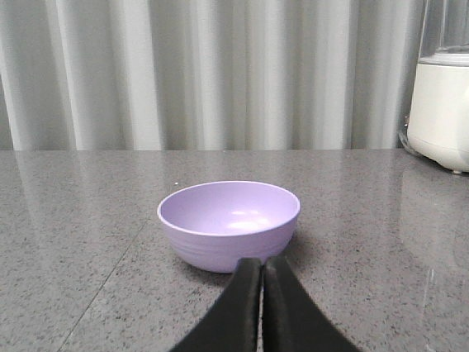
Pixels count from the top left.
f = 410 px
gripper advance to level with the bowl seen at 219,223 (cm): 29
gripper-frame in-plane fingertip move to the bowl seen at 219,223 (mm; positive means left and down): (44, 122)
